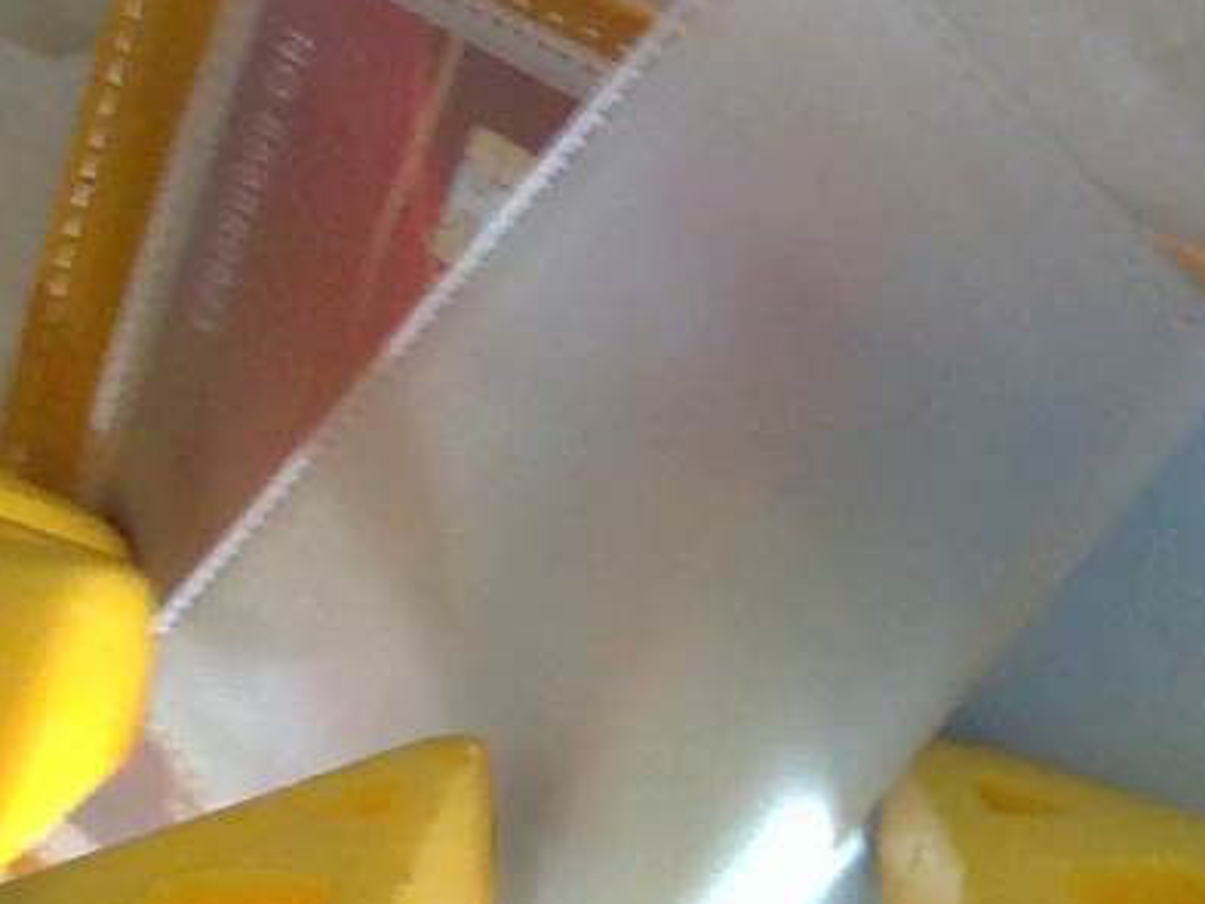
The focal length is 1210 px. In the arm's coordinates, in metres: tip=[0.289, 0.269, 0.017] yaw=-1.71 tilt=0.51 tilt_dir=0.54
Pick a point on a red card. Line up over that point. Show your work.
Red card: pixel (333, 182)
Going straight down, the gripper lands at: (694, 802)
Error right in the image ≈ -0.032 m
Error up in the image ≈ 0.049 m
Image right, in the arm's axes = (cos(yaw), sin(yaw)) = (cos(-1.71), sin(-1.71)) = (-0.139, -0.990)
Image up, in the arm's axes = (-sin(yaw), cos(yaw)) = (0.990, -0.139)
Move = error right × image right + error up × image up = -0.032 × (-0.139, -0.990) + 0.049 × (0.990, -0.139) = (0.053, 0.025) m
New position = tip + move = (0.289, 0.269) + (0.053, 0.025) = (0.342, 0.294) m
Distance to move = √(0.053² + 0.025²) = 0.059 m
Lined up before moving (within 0.02 m)? 0.059 ≥ 0.02, so no
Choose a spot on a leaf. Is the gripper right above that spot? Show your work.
Leaf: pixel (779, 395)
Going straight down, the gripper lands at: (694, 802)
Error right in the image ≈ 0.007 m
Error up in the image ≈ 0.032 m
Image right, in the arm's axes = (cos(yaw), sin(yaw)) = (cos(-1.71), sin(-1.71)) = (-0.139, -0.990)
Image up, in the arm's axes = (-sin(yaw), cos(yaw)) = (0.990, -0.139)
Move = error right × image right + error up × image up = 0.007 × (-0.139, -0.990) + 0.032 × (0.990, -0.139) = (0.031, -0.011) m
New position = tip + move = (0.289, 0.269) + (0.031, -0.011) = (0.320, 0.258) m
Distance to move = √(0.031² + (-0.011)²) = 0.033 m
Lined up (within 0.02 m)? 0.033 ≥ 0.02, so no
